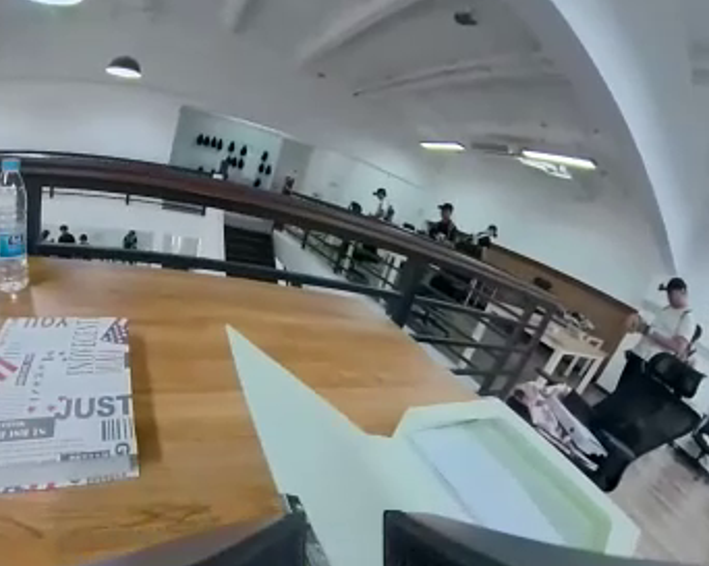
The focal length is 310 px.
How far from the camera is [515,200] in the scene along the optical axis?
6.059 metres

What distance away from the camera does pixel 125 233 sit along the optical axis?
16.821 ft

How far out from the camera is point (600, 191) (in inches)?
188.24

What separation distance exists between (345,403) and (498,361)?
2.017 metres

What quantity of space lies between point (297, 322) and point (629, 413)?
5.677 ft

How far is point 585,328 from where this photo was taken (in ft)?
14.034

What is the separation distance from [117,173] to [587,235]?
247.78 inches

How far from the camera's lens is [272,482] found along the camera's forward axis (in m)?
0.260

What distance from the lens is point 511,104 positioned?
173.51 inches

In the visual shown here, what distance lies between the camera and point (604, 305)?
4.559 m

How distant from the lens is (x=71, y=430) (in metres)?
0.191

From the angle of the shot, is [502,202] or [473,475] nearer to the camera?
[473,475]

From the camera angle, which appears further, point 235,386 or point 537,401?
point 537,401

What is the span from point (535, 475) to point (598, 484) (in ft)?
3.615

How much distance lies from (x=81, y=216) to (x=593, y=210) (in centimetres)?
890.5

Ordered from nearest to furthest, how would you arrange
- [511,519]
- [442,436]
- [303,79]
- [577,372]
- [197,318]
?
[511,519], [442,436], [197,318], [577,372], [303,79]

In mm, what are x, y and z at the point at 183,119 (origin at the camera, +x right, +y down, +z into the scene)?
(-3329, -3454, 5782)

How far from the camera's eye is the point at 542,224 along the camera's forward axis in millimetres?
5574

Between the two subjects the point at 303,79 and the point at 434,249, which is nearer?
the point at 434,249

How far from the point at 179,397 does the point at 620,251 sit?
6239 mm

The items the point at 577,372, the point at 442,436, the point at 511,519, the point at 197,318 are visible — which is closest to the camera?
the point at 511,519

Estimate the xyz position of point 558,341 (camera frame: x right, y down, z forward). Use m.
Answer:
(1.533, 0.366, 2.091)

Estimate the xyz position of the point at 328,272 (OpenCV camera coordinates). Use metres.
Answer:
(-0.362, -0.151, 4.449)
